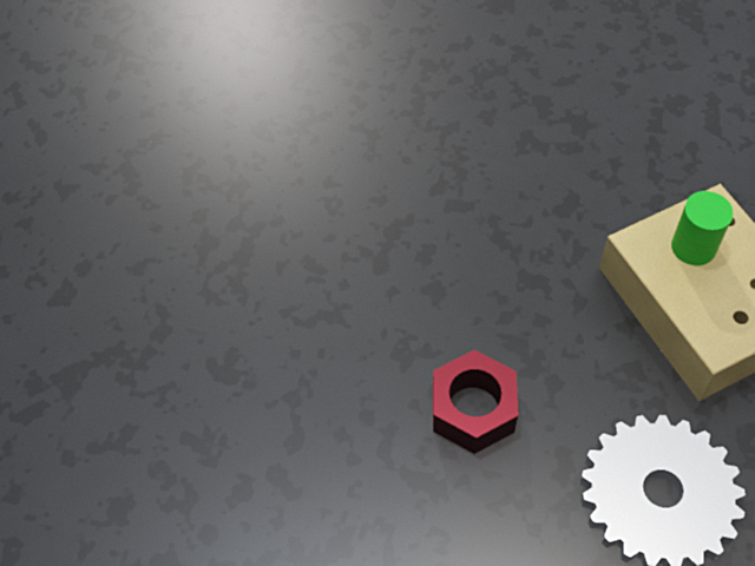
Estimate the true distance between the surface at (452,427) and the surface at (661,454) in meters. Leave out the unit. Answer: 0.08
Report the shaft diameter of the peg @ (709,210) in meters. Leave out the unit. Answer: 0.02
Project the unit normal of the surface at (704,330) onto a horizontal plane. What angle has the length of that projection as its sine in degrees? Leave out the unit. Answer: 0
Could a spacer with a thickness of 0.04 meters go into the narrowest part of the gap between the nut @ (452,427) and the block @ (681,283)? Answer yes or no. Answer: Yes
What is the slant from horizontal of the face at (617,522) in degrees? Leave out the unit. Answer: 0
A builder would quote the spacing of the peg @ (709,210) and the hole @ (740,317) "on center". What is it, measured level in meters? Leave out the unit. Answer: 0.04
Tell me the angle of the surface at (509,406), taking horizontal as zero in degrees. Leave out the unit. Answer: 0
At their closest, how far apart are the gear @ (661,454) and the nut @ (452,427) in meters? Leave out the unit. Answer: 0.03
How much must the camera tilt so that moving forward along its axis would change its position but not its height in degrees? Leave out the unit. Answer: 59
